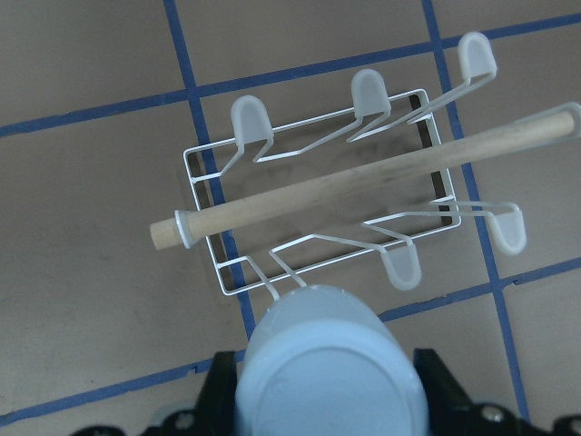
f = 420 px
How far away does the spot at pixel [331, 300] sit from the point where this was shot? Report lengths in cm. Digits only.
15.0

How far away does the spot at pixel [431, 95] sit from the point where this was shot? Report lengths in cm. Digits only.
39.9

How far away does the spot at pixel [412, 259] sit from the point where this was shot? Report lengths in cm. Digits only.
23.5

How far away does the spot at pixel [128, 340] sit from the point where this was shot? Report lengths in cm. Digits only.
36.4

How far away does the spot at pixel [12, 339] sit from the point where this was shot? Report lengths in cm. Digits only.
35.3

How far away does the spot at pixel [348, 213] sit from the point where this was shot? Report lengths in cm. Digits only.
38.9

Along the viewing direction, how far away is the spot at pixel [432, 54]? Report lengths in cm. Digits only.
40.0

Estimate the real-world distance between the spot at pixel [12, 339] and the spot at pixel [331, 300]. Report lengths in cm. Digits only.
33.3

